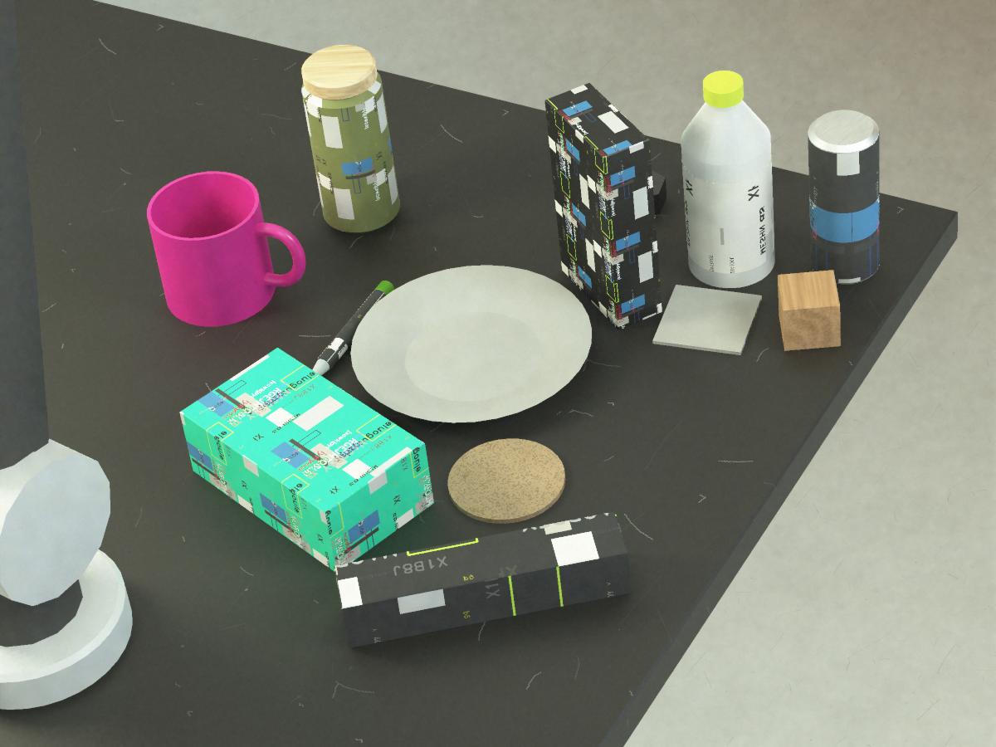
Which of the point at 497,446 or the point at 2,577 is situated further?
the point at 497,446

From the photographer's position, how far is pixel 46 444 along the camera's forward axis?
68.77 inches

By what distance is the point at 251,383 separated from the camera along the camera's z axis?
1.958 metres

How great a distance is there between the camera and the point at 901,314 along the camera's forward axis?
2.069 meters

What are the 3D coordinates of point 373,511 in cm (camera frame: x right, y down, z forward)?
(-8.8, 9.7, 188.3)

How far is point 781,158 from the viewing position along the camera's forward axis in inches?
126.96

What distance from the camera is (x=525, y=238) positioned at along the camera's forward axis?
7.067ft

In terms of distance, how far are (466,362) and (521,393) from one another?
6.4cm

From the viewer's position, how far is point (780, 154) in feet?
10.597

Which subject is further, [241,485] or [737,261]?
[737,261]

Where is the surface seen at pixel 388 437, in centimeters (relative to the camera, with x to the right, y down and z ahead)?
(-7.8, 4.6, 189.8)

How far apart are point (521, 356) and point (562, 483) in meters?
0.147

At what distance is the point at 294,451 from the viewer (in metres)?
1.896

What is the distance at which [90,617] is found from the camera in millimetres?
1826

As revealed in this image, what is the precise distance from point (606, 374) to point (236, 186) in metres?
0.339

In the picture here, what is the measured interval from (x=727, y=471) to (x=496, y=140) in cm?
45.9
